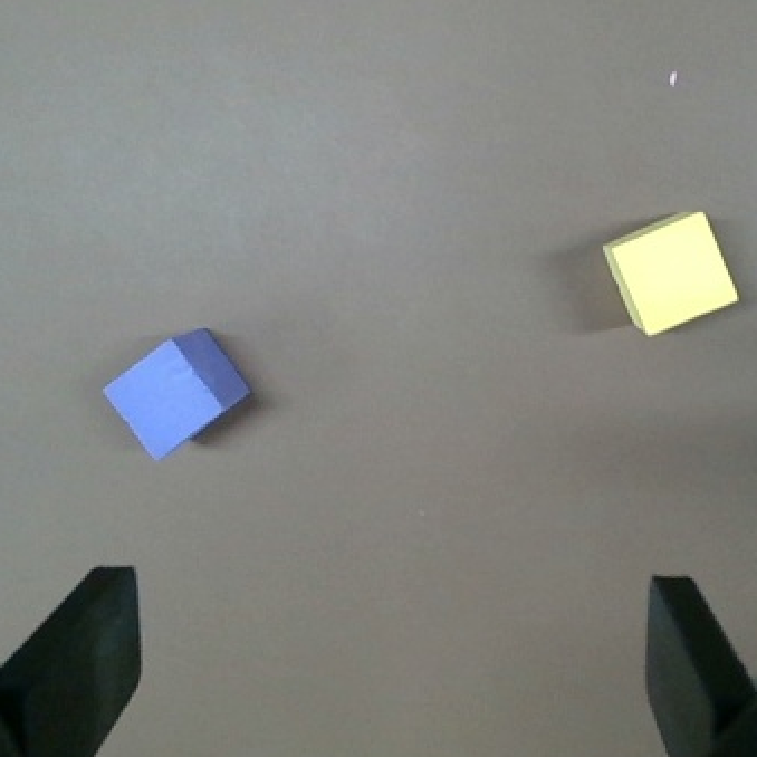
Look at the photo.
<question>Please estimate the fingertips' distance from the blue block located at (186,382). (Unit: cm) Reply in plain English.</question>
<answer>42.9 cm.</answer>
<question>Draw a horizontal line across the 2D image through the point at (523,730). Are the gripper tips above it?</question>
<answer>Yes.</answer>
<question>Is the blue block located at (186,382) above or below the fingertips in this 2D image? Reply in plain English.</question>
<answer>In the 2D image, the blue block located at (186,382) is above the fingertips.</answer>
